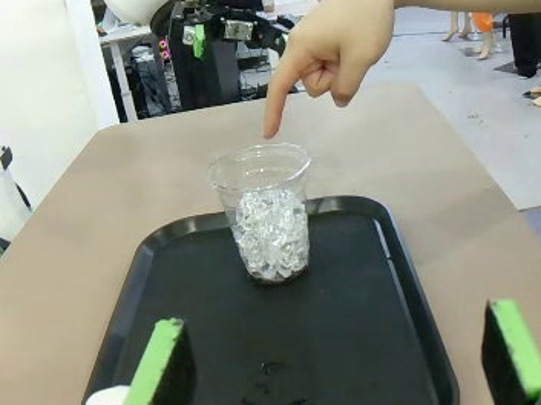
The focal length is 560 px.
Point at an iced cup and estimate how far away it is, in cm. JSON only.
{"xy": [275, 214], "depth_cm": 44.0}
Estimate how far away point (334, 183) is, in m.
0.629
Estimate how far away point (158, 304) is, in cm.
46.8
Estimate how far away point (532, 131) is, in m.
2.942
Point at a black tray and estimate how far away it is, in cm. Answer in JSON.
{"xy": [327, 376], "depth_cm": 35.8}
